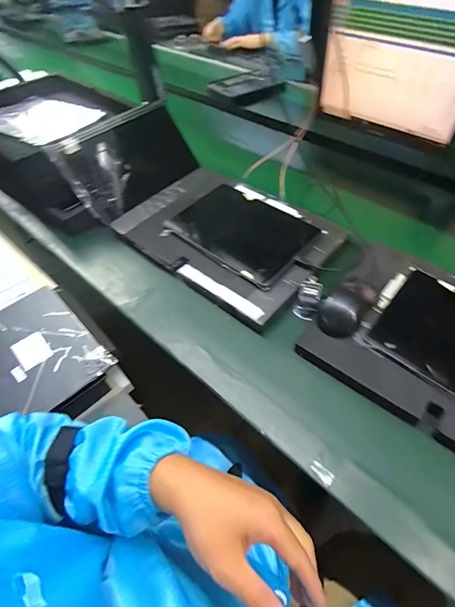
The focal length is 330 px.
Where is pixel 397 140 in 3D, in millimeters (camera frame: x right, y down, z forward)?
(428, -409, 746)

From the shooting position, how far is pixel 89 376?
1.804 ft

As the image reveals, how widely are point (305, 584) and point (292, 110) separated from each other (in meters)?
1.21

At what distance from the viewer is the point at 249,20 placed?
1.37m

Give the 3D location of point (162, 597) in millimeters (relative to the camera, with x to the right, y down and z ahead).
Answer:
(-54, 265, 325)

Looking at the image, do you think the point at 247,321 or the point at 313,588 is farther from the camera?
the point at 247,321

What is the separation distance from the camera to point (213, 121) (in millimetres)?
984

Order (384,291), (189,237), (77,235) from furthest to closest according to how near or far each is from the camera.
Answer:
(77,235) → (189,237) → (384,291)

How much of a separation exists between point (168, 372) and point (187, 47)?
5.000ft

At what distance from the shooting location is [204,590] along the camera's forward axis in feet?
1.15

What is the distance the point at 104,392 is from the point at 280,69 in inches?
52.67

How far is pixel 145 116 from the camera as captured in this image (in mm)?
687

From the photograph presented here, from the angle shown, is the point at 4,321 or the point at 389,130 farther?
the point at 389,130

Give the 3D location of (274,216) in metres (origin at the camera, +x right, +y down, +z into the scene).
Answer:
(0.095, -0.169, 0.609)

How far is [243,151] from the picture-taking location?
978 mm

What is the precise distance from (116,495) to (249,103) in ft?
3.69

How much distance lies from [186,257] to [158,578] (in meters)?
0.42

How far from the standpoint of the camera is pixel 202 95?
103.2cm

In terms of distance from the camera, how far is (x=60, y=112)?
82.0 cm

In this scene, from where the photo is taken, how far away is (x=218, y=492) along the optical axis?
31.2 cm

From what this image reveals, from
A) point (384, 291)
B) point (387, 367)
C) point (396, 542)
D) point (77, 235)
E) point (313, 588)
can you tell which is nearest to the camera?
point (313, 588)

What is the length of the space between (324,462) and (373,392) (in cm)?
10.6

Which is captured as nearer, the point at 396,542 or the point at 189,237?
the point at 396,542
